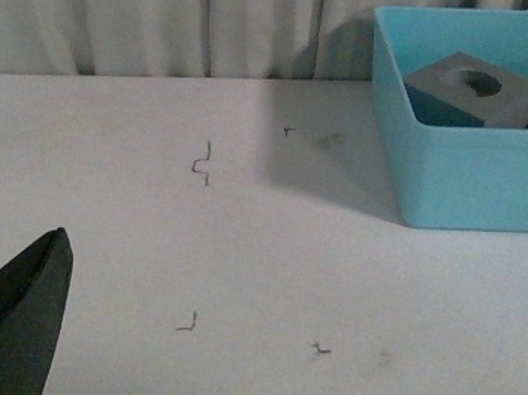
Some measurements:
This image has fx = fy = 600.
Question: What is the separation between the fingertips and the blue box at pixel 462,177, in cm? No need to be exact.
Answer: ~38 cm

